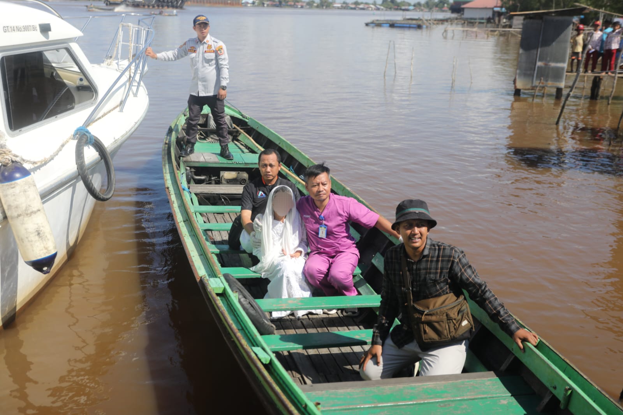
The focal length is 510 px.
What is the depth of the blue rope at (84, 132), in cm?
555.1
